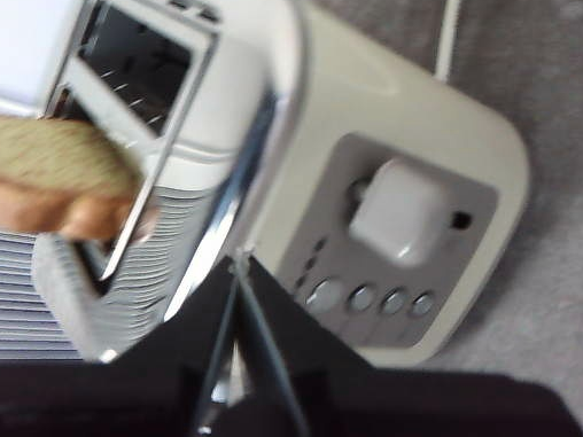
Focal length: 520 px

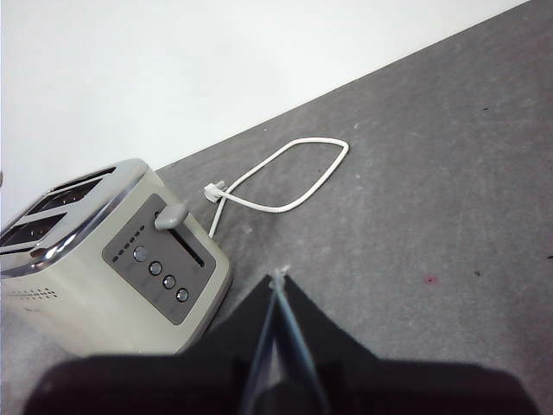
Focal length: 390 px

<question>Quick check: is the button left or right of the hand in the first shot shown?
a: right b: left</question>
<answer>a</answer>
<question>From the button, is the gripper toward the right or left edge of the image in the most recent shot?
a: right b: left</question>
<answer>a</answer>
